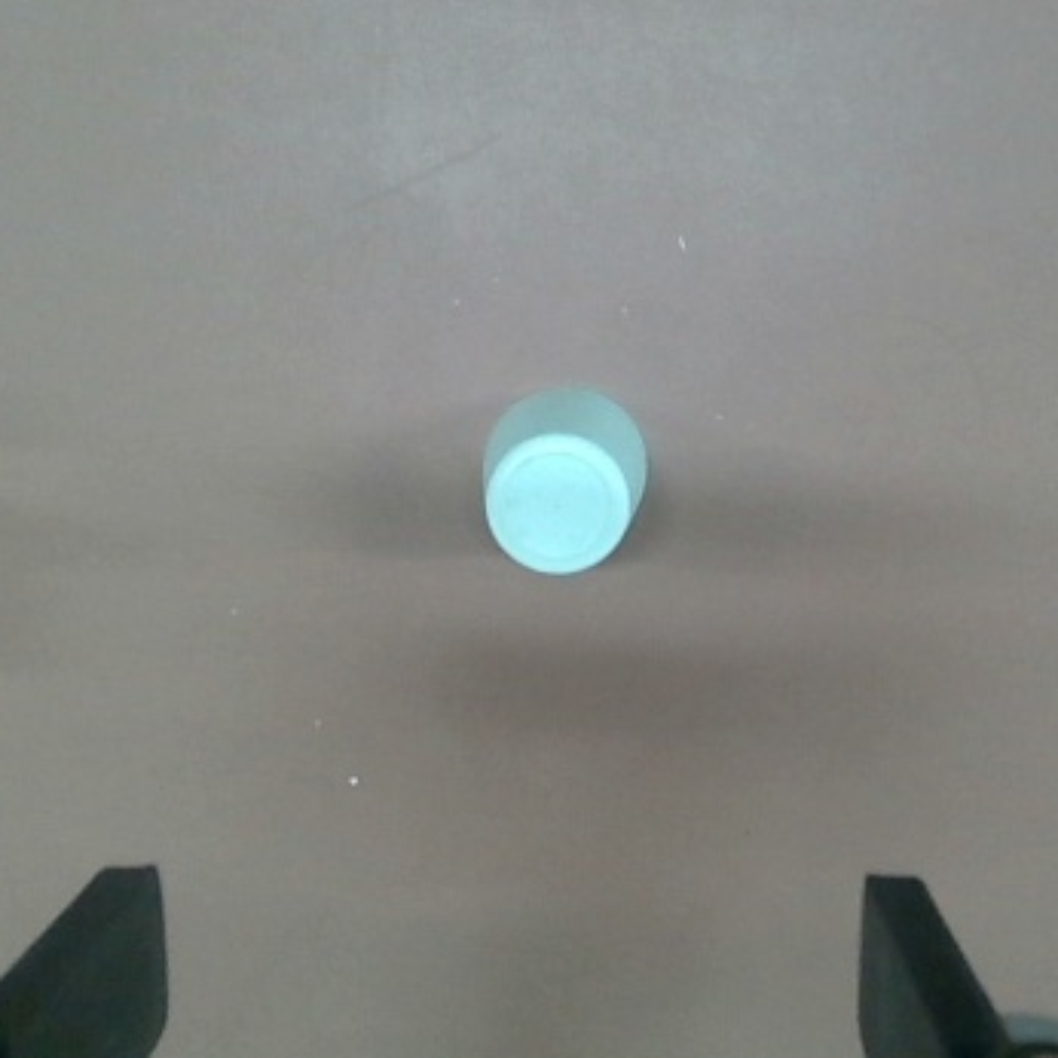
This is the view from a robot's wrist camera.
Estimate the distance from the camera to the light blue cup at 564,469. 18.1 in
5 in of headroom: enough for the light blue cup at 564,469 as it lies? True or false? true
